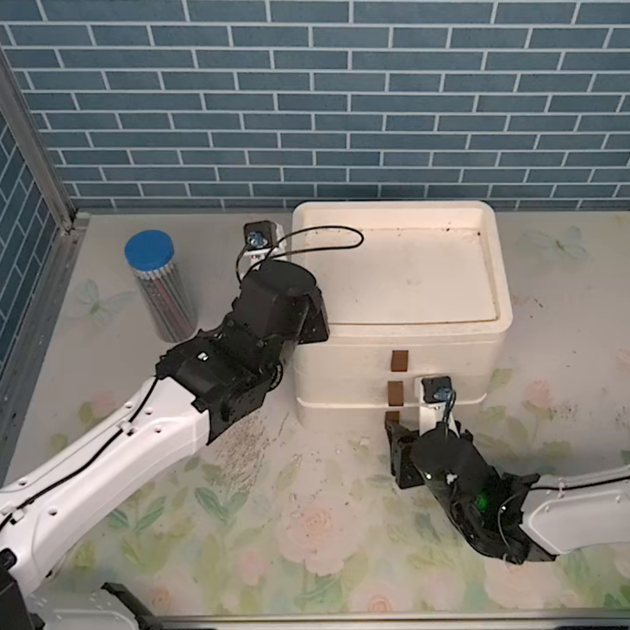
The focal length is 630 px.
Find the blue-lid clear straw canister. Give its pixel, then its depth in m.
(151, 252), 0.903 m
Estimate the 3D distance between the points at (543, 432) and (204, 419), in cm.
60.6
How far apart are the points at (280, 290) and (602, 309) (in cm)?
72.9
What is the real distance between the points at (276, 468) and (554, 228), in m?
0.700
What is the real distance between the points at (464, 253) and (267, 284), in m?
0.370
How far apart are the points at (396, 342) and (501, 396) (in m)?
0.311
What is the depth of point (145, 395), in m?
0.528
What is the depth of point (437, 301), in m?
0.798
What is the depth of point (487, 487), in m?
0.696
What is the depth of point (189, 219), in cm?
123.7
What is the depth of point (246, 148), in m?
1.160
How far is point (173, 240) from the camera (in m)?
0.920
